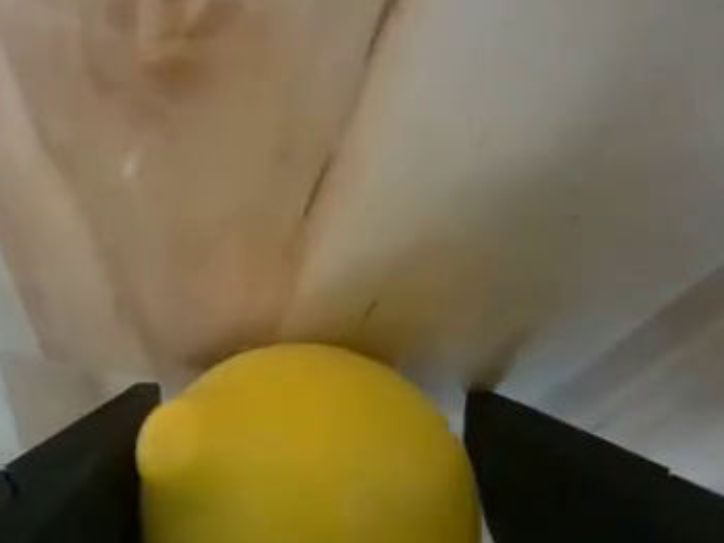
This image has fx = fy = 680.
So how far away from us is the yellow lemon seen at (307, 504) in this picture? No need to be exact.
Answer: 8 centimetres
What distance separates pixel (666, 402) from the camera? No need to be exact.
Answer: 10 centimetres
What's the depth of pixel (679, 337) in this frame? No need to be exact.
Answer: 9 centimetres
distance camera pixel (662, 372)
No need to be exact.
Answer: 10 centimetres
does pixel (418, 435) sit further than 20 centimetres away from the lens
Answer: nope
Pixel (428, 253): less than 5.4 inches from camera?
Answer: yep
